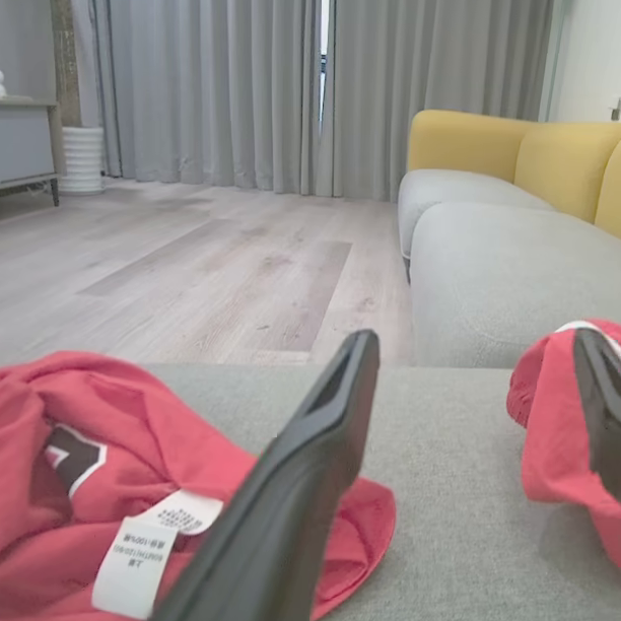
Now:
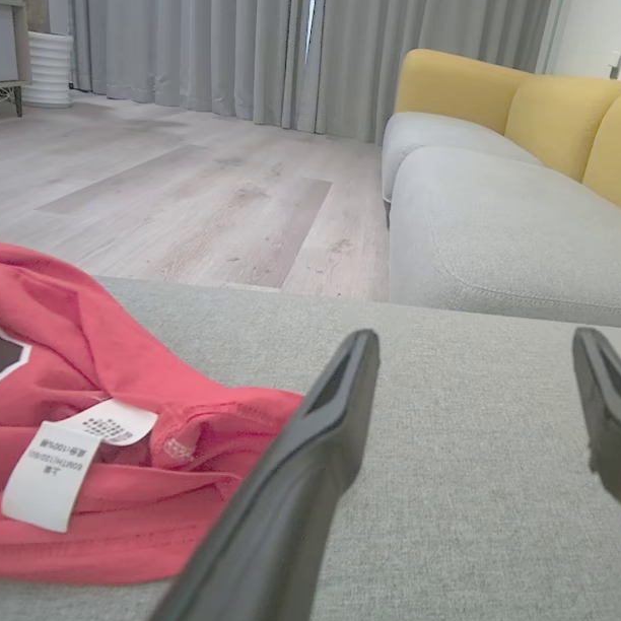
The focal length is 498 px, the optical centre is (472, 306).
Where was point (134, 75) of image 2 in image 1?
[160, 158]
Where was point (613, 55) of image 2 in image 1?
[612, 98]
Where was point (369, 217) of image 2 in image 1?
[390, 274]
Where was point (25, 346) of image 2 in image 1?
[102, 447]
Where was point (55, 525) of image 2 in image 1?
[140, 614]
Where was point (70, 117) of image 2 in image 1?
[103, 202]
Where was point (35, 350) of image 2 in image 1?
[110, 450]
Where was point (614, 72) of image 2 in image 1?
[615, 114]
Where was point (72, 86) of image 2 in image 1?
[104, 173]
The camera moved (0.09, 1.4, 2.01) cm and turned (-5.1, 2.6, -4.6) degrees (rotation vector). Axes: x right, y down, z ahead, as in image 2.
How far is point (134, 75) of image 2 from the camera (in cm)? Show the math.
Same point in image 1: (160, 158)
Lens distortion: too large to triangulate
Depth by eye ≈ 304.1 cm
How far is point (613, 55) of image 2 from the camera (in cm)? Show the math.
Same point in image 1: (612, 98)
Lens distortion: small
With the camera's turn undone = (612, 98) rotated by (5.1, -2.6, 4.6) degrees = (612, 58)
Parallax in y = 58 - 55 = 3 px, too small to triangulate
Depth by eye ≈ 226.2 cm
